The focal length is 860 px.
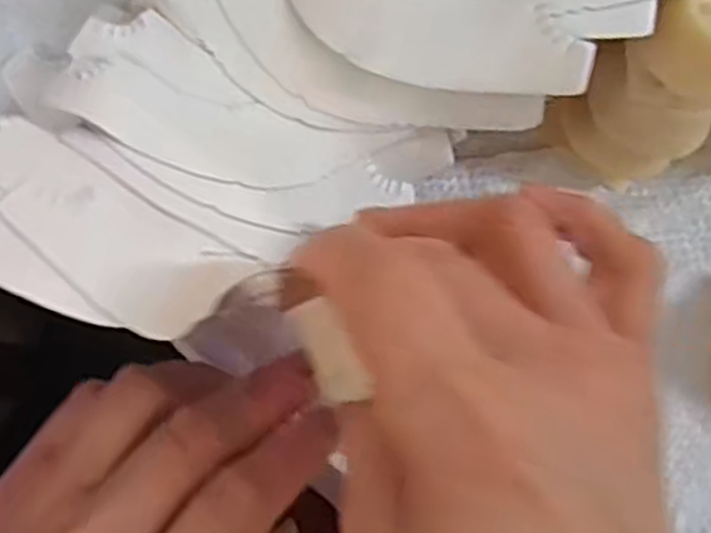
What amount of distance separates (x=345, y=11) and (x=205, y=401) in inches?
4.67

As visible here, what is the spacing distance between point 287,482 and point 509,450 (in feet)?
0.248

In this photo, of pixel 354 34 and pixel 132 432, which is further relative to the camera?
pixel 354 34

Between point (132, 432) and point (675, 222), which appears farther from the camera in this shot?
point (675, 222)

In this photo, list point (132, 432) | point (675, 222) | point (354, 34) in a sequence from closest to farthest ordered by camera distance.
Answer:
point (132, 432)
point (354, 34)
point (675, 222)

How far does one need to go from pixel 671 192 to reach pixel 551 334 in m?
0.146

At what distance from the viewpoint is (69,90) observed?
25.0 centimetres

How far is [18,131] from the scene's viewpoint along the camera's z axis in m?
0.230

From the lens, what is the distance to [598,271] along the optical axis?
0.726ft

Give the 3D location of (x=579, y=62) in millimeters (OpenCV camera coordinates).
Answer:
(60, -56, 242)

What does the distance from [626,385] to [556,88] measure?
9.1 cm

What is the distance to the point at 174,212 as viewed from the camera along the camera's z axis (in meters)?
0.233

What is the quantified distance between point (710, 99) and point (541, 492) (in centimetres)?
13.7

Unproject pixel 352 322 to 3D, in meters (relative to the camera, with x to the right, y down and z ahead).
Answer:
(-0.001, 0.011, 0.172)

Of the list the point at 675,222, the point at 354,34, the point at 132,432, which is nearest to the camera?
the point at 132,432

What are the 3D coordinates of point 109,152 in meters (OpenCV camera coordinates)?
(-0.071, -0.033, 0.240)

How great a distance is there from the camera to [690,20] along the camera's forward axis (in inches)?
9.47

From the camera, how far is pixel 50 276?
20.5cm

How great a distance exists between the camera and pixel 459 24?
24.8cm

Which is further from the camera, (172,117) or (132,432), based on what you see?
(172,117)

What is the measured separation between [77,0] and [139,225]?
0.112 meters

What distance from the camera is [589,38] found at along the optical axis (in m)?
0.241

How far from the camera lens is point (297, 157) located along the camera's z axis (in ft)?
0.877
